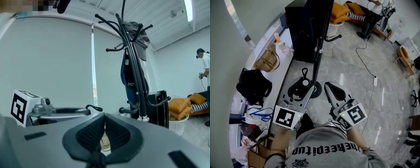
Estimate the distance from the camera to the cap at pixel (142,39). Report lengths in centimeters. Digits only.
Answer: 31.4
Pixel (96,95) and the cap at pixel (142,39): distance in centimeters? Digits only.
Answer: 79.3
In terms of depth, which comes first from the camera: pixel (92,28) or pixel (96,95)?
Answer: pixel (96,95)
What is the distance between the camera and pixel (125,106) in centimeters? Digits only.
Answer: 109.9
